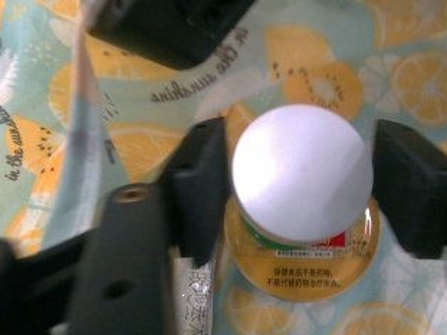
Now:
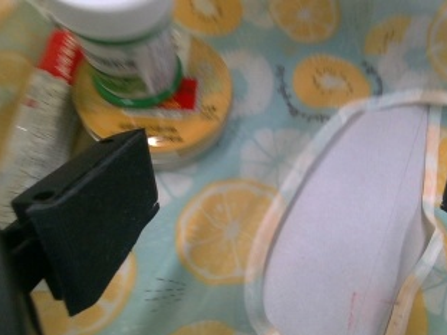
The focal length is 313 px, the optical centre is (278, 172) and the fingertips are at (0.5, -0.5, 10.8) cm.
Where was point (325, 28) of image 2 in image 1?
out of view
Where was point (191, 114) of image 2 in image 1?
[342, 250]
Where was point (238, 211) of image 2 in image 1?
out of view
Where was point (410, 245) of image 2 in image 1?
out of view
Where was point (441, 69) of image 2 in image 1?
out of view
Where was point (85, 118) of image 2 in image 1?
[241, 264]
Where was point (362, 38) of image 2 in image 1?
out of view
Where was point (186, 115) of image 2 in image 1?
[337, 252]
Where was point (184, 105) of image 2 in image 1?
[336, 244]
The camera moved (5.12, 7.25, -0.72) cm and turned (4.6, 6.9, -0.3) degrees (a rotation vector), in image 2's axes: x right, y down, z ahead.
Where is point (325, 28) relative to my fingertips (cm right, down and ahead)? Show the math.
In image 1: out of view, so can't triangulate
Depth by eye ≈ 20.7 cm
Right of the camera = (x - centre x) · depth / focal length = (325 - 278) · 20.7 / 313 = 3.1 cm
Down from the camera = (y - centre y) · depth / focal length = (28 - 172) · 20.7 / 313 = -9.5 cm
From the fingertips = (right, down, depth) - fingertips = (3.1, -9.5, 20.7) - (0.5, -0.5, 10.8) = (2.6, -9.0, 9.9) cm
Between the fingers? no
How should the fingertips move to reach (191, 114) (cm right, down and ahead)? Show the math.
In image 1: (342, 250)
Lens distortion: small
With the camera's turn undone = (342, 250) rotated by (-4.6, -6.9, 0.3) degrees = (304, 276)
Parallax in y = 276 - 114 = 162 px
Pixels from centre = 276 - 172 = 104 px
Depth = (focal length · move down - pixels from centre · move ahead) / parallax = (313 · 7.25 - 104 · (-0.72)) / 162 = (2269.25 - (-74.88)) / 162 = 2344.13 / 162 = 14.5 cm
Right of the camera = (x - centre x) · depth / focal length = (191 - 278) · 14.5 / 313 = -4.0 cm
Down from the camera = (y - centre y) · depth / focal length = (114 - 172) · 14.5 / 313 = -2.7 cm
From the fingertips = (right, down, depth) - fingertips = (-4.0, -2.7, 14.5) - (0.5, -0.5, 10.8) = (-4.5, -2.2, 3.7) cm
Between the fingers? no
